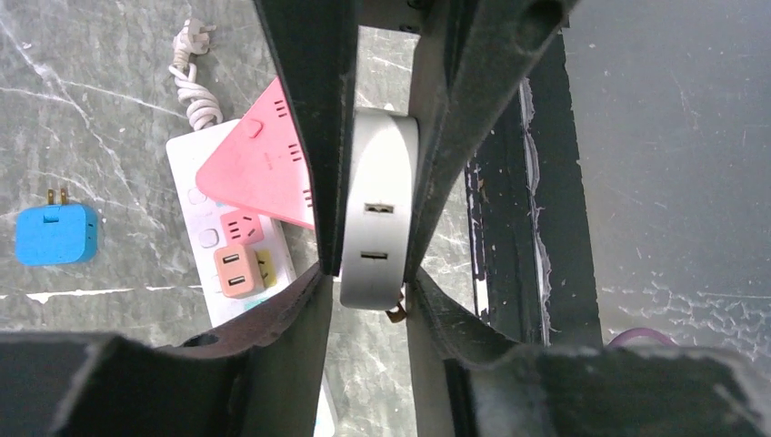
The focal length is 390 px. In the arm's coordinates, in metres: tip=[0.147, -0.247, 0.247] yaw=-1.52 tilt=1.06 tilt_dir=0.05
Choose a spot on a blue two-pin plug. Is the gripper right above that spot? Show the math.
Blue two-pin plug: pixel (57, 228)
Going straight down, the gripper lands at: (368, 267)
Offset right in the image ≈ -0.304 m
Offset up in the image ≈ 0.045 m
Image right, in the arm's axes = (cos(yaw), sin(yaw)) = (cos(-1.52), sin(-1.52)) = (0.051, -0.999)
Image up, in the arm's axes = (-sin(yaw), cos(yaw)) = (0.999, 0.051)
Move = offset right × image right + offset up × image up = -0.304 × (0.051, -0.999) + 0.045 × (0.999, 0.051) = (0.029, 0.306) m
Goal = tip + move = (0.147, -0.247) + (0.029, 0.306) = (0.176, 0.059) m
Distance to move = √(0.029² + 0.306²) = 0.307 m
Lined up (within 0.02 m)? 0.307 ≥ 0.02, so no
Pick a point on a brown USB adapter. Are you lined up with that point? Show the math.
Brown USB adapter: pixel (236, 261)
Going straight down, the gripper lands at: (368, 267)
Offset right in the image ≈ -0.112 m
Offset up in the image ≈ 0.012 m
Image right, in the arm's axes = (cos(yaw), sin(yaw)) = (cos(-1.52), sin(-1.52)) = (0.051, -0.999)
Image up, in the arm's axes = (-sin(yaw), cos(yaw)) = (0.999, 0.051)
Move = offset right × image right + offset up × image up = -0.112 × (0.051, -0.999) + 0.012 × (0.999, 0.051) = (0.006, 0.113) m
Goal = tip + move = (0.147, -0.247) + (0.006, 0.113) = (0.153, -0.134) m
Distance to move = √(0.006² + 0.113²) = 0.113 m
Lined up (within 0.02 m)? 0.113 ≥ 0.02, so no
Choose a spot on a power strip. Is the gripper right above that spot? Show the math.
Power strip: pixel (191, 147)
Going straight down, the gripper lands at: (368, 267)
Offset right in the image ≈ -0.176 m
Offset up in the image ≈ 0.120 m
Image right, in the arm's axes = (cos(yaw), sin(yaw)) = (cos(-1.52), sin(-1.52)) = (0.051, -0.999)
Image up, in the arm's axes = (-sin(yaw), cos(yaw)) = (0.999, 0.051)
Move = offset right × image right + offset up × image up = -0.176 × (0.051, -0.999) + 0.120 × (0.999, 0.051) = (0.111, 0.182) m
Goal = tip + move = (0.147, -0.247) + (0.111, 0.182) = (0.258, -0.065) m
Distance to move = √(0.111² + 0.182²) = 0.213 m
Lined up (within 0.02 m)? 0.213 ≥ 0.02, so no
